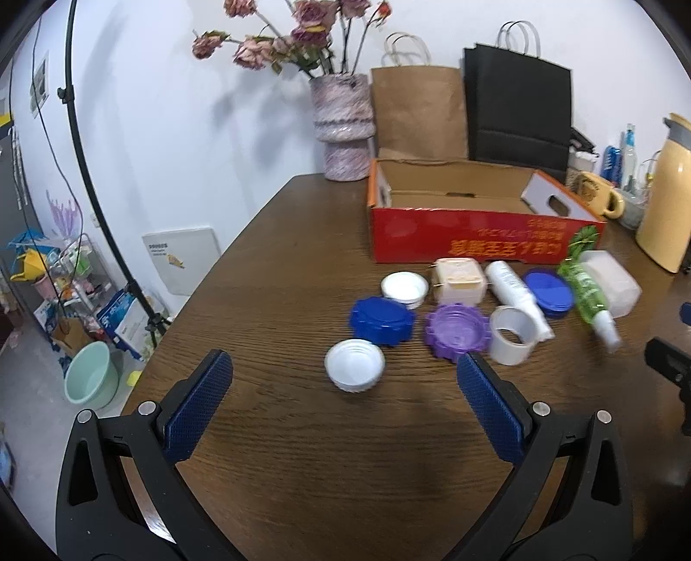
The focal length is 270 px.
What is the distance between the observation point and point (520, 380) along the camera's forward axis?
0.16 m

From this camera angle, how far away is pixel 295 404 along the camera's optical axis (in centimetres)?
17.5

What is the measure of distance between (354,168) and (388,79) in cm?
22.5

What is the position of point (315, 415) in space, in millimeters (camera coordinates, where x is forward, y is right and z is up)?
(167, -20, -100)

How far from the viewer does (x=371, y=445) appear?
146 mm

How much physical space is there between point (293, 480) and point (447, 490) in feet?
0.32

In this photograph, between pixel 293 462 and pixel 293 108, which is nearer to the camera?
pixel 293 462

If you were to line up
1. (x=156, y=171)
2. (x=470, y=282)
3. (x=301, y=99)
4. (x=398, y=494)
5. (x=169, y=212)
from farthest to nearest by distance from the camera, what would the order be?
(x=169, y=212) → (x=156, y=171) → (x=301, y=99) → (x=470, y=282) → (x=398, y=494)

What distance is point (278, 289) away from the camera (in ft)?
0.93

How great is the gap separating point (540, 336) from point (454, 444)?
0.12 metres

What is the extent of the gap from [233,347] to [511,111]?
62.7 centimetres

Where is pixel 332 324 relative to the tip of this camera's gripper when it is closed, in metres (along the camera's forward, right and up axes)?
(0.107, -0.010, -0.011)

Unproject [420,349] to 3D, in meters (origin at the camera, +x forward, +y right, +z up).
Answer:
(0.204, 0.063, -0.062)

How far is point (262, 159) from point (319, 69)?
0.30 metres

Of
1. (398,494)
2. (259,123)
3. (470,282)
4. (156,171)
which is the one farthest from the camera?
(156,171)

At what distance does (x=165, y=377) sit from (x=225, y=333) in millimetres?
77

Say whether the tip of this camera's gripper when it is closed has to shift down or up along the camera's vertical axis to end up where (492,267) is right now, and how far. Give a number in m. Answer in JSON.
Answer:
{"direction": "up", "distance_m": 0.041}

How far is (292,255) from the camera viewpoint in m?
0.34

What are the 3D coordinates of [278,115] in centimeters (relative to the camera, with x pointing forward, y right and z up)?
(57.7, -16.5, 40.1)

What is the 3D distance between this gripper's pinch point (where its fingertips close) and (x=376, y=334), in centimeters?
6.9

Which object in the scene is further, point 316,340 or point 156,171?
point 156,171

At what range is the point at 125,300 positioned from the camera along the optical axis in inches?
39.78

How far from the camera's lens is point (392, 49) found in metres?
0.44

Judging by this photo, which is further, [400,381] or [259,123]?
[259,123]

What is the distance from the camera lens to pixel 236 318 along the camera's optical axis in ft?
0.83

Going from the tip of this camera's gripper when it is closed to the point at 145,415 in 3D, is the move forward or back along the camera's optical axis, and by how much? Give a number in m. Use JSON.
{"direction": "back", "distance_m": 0.075}

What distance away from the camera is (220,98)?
55.2 centimetres
